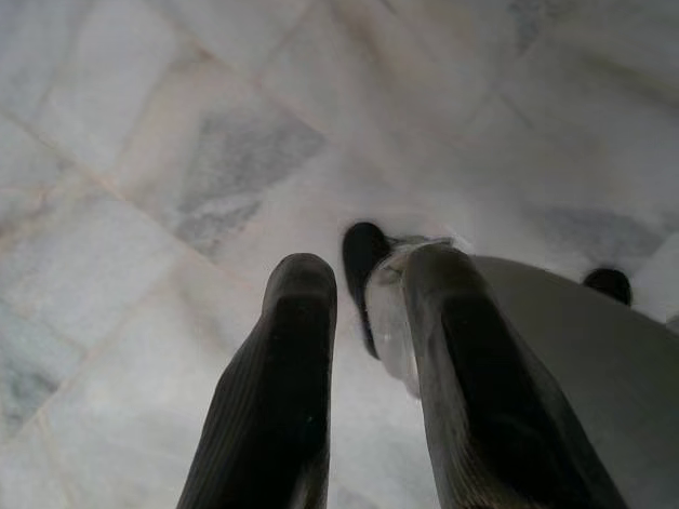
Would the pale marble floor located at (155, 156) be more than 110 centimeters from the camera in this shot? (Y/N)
N
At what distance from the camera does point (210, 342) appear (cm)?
67.6 centimeters
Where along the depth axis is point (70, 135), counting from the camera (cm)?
67.5 centimeters
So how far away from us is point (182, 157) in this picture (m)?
0.664 meters
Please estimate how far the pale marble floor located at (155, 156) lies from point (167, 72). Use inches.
5.0 inches
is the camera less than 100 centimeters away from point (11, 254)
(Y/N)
Y
